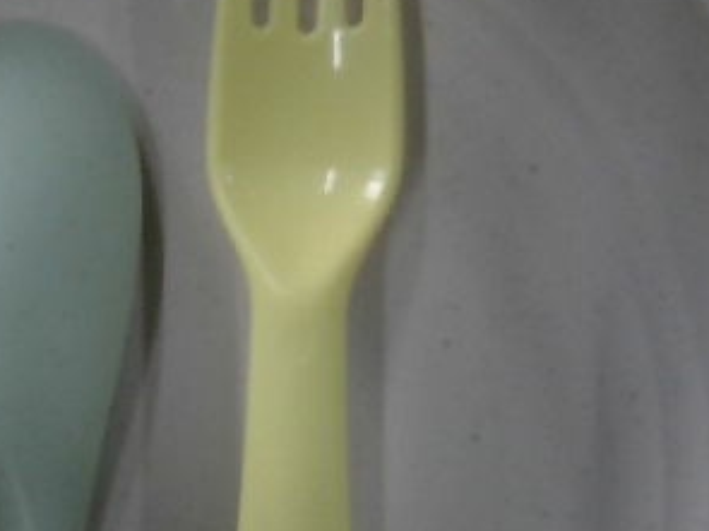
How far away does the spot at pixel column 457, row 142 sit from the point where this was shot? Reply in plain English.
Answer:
The distance from the camera to the spot at pixel column 457, row 142 is 160 millimetres.
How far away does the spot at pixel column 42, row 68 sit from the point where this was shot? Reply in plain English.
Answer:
The distance from the camera to the spot at pixel column 42, row 68 is 149 millimetres.
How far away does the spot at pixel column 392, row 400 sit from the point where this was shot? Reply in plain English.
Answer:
The distance from the camera to the spot at pixel column 392, row 400 is 160 millimetres.
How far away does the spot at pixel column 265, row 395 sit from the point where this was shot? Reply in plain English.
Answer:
The distance from the camera to the spot at pixel column 265, row 395 is 152 millimetres.
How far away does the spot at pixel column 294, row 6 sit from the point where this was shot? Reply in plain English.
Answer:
The distance from the camera to the spot at pixel column 294, row 6 is 157 millimetres.
